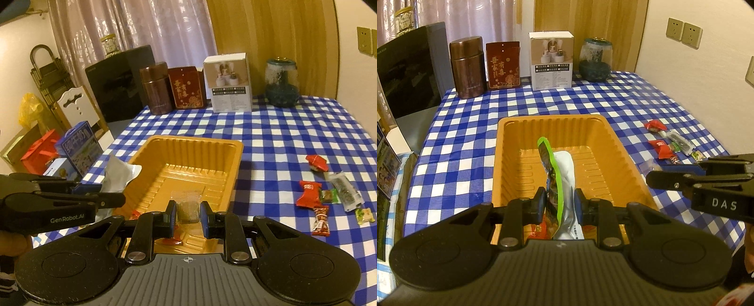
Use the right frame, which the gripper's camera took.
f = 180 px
<question>I need to know: is the orange tray near column 508, row 146 over 22 inches from the camera?
(A) Yes (B) No</question>
<answer>(B) No</answer>
<question>I need to know: is the brown canister near column 467, row 68 over 29 inches from the camera?
(A) No (B) Yes</question>
<answer>(A) No</answer>
<question>I need to know: is the red box near column 504, row 66 over 50 inches from the camera?
(A) Yes (B) No</question>
<answer>(B) No</answer>
<question>I need to know: is point column 478, row 210 over 2 inches from the camera?
(A) Yes (B) No</question>
<answer>(A) Yes</answer>
<question>I need to know: is the red packet near column 663, row 148 over 20 inches from the camera?
(A) Yes (B) No</question>
<answer>(B) No</answer>
<question>I need to know: is the white box near column 551, row 60 over 10 inches from the camera?
(A) No (B) Yes</question>
<answer>(B) Yes</answer>
<question>Depth order question: does point column 560, row 190 come after point column 606, row 121 going away from the camera?
(A) No (B) Yes</question>
<answer>(A) No</answer>
<question>Need to know if point column 479, row 107 is further from the camera than point column 601, row 19.
(A) No (B) Yes</question>
<answer>(A) No</answer>
